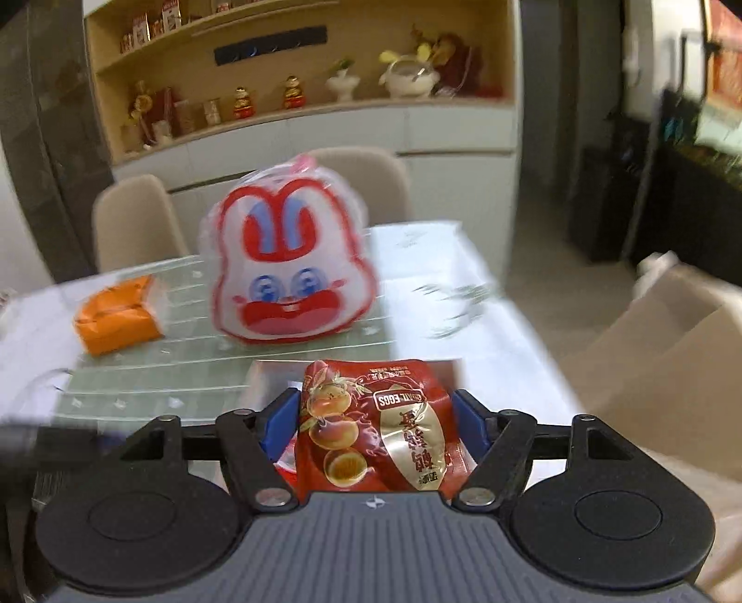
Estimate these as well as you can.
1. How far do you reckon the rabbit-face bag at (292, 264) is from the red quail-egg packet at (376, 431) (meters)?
approximately 0.288 m
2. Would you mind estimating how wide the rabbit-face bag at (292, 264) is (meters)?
approximately 0.186 m
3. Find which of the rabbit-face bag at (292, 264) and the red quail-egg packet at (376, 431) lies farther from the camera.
the rabbit-face bag
